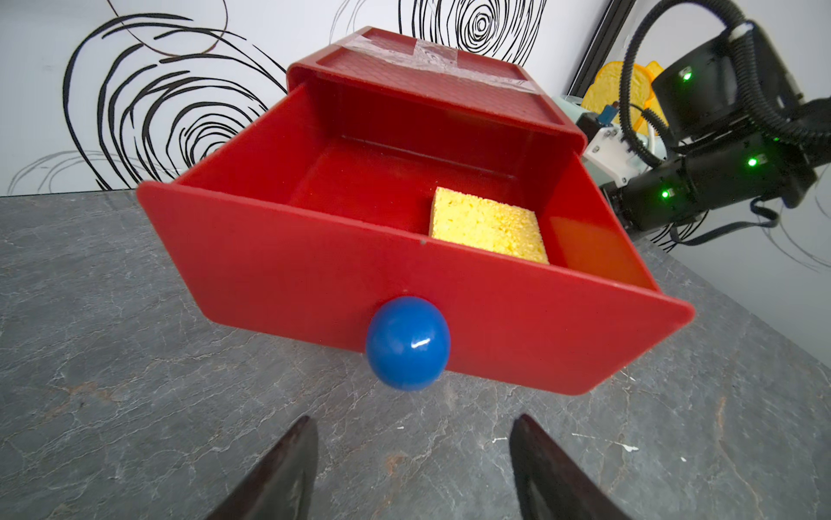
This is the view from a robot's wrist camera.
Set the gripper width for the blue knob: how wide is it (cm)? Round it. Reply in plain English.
It measures about 3 centimetres.
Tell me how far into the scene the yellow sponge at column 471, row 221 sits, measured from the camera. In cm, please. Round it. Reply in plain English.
Depth: 19 centimetres.
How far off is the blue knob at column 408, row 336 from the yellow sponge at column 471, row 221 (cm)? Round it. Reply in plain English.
They're about 12 centimetres apart.
